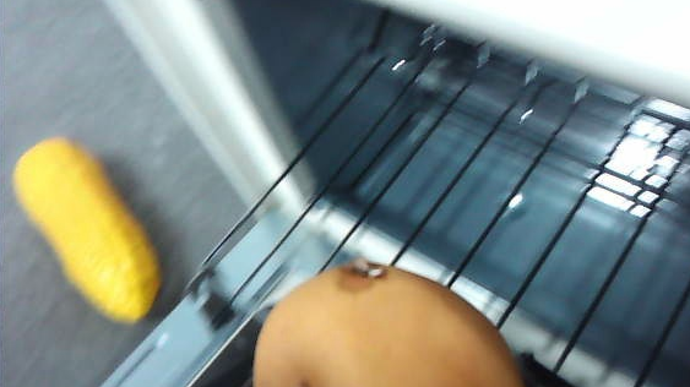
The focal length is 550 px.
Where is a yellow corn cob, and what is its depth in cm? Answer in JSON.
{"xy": [65, 194], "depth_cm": 29.3}
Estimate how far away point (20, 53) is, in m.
0.435
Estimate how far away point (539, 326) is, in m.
0.212
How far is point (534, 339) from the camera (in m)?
0.211
